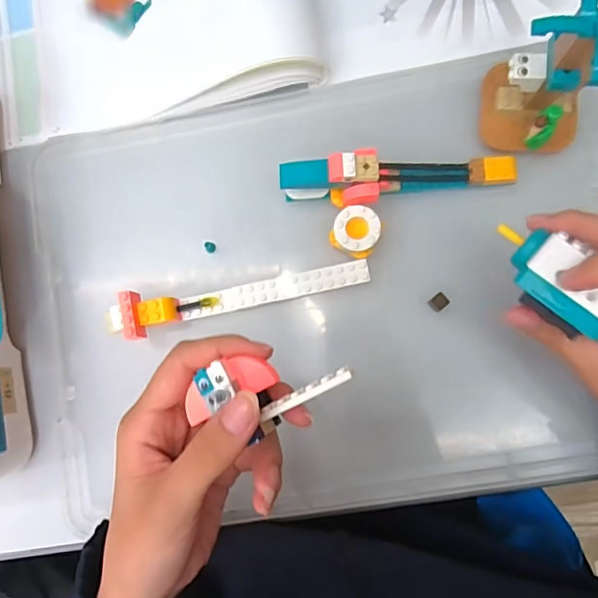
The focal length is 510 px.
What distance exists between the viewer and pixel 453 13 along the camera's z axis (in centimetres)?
38.6

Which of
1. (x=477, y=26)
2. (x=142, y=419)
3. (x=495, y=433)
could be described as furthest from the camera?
(x=477, y=26)

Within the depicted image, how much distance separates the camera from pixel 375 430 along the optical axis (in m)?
0.366

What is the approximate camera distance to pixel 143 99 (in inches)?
15.46

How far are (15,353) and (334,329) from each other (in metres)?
0.228

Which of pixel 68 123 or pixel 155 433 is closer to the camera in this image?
pixel 155 433

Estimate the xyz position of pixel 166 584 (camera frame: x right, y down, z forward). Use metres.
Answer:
(-0.061, 0.131, 0.231)

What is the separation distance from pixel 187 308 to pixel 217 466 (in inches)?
6.76

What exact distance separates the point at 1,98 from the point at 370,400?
1.211 feet

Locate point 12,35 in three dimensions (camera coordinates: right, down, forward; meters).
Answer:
(-0.229, -0.210, 0.413)

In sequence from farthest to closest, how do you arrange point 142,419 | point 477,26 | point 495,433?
point 477,26
point 495,433
point 142,419

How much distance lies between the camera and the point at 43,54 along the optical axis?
406 mm

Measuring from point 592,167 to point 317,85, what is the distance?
0.660 ft

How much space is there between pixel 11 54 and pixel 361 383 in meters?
0.378

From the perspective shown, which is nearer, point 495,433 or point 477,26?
point 495,433

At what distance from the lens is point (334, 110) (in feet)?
1.241

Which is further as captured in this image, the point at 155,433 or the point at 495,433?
the point at 495,433

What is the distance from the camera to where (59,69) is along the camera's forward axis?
40.1cm

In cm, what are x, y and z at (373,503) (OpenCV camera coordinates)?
(5.2, 14.2, 35.4)

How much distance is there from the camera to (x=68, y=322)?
37.4cm

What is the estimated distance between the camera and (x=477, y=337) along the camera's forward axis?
36.0cm

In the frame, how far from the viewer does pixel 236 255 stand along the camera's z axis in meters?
0.372

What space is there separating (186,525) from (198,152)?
0.264 metres
